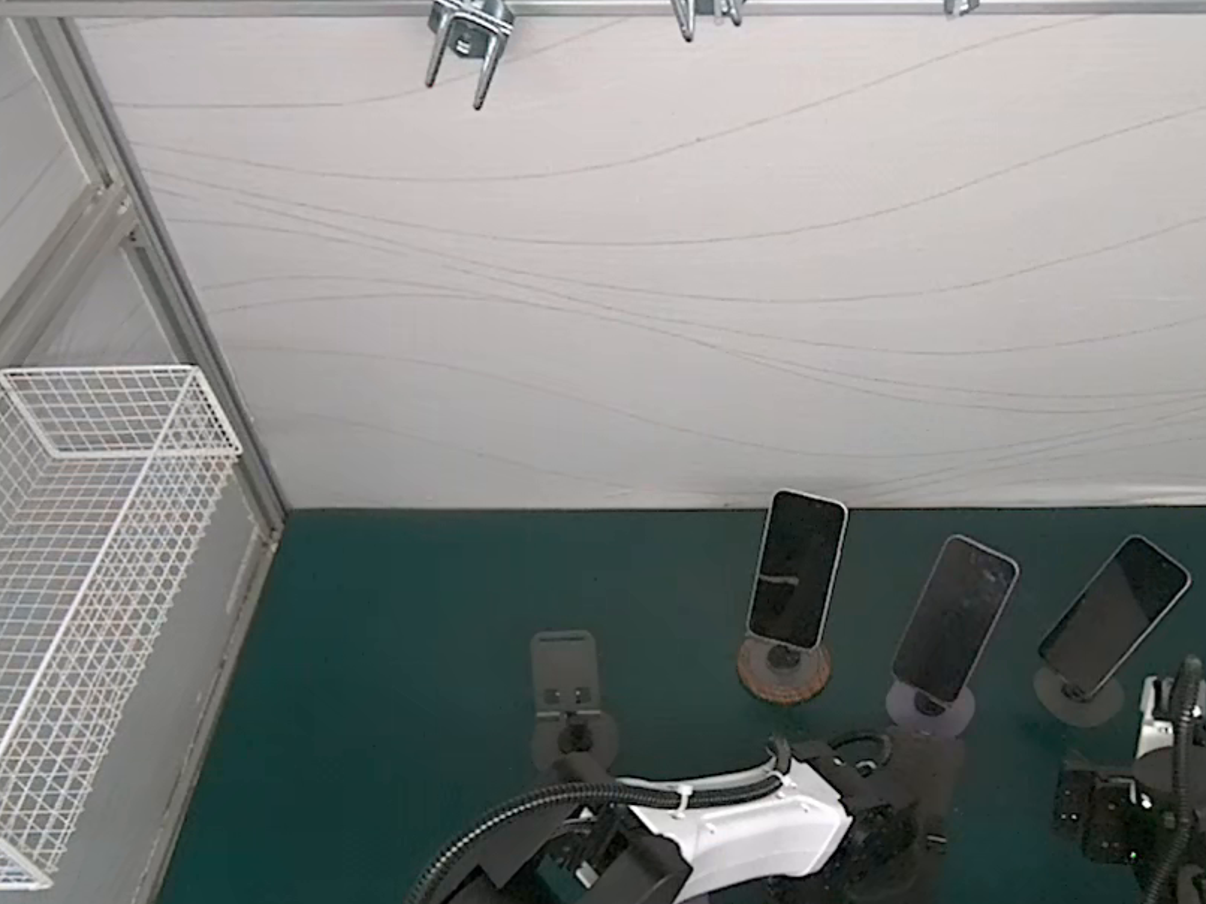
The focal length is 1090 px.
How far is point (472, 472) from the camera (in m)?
1.23
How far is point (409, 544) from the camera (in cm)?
122.5
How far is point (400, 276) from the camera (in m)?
1.04
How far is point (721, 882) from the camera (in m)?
0.60
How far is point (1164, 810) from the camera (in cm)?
66.1
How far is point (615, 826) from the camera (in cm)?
56.5
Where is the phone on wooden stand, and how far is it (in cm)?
(808, 532), 102.1 cm
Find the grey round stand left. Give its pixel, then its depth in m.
(573, 741), 1.058 m
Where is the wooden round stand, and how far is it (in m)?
(780, 677), 1.101 m
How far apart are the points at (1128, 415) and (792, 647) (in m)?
0.46
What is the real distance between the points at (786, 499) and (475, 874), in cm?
54.4
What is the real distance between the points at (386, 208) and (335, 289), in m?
0.10
